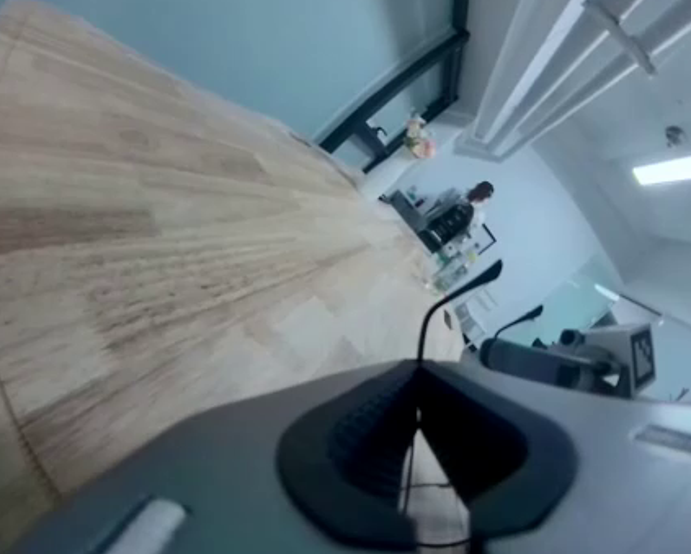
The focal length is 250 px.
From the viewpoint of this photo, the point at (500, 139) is 235 cm away.
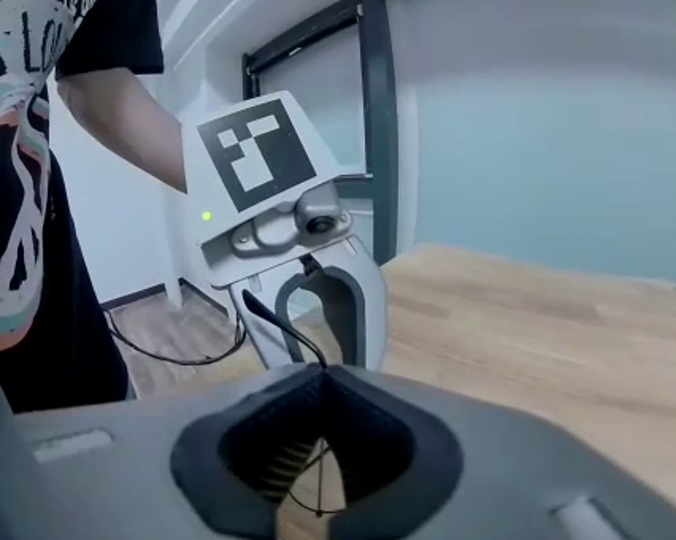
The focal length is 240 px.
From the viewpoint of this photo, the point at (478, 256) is 54 cm away.
